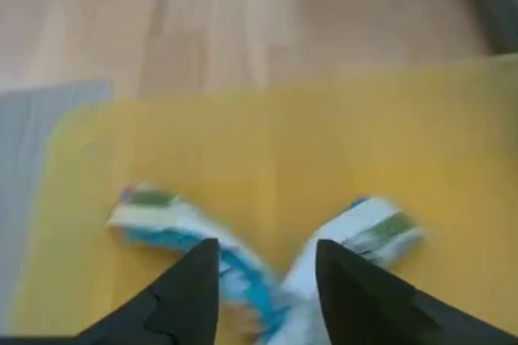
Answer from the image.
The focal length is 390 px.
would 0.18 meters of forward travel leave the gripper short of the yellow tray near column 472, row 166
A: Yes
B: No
B
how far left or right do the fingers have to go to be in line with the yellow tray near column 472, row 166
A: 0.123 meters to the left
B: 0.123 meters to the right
B
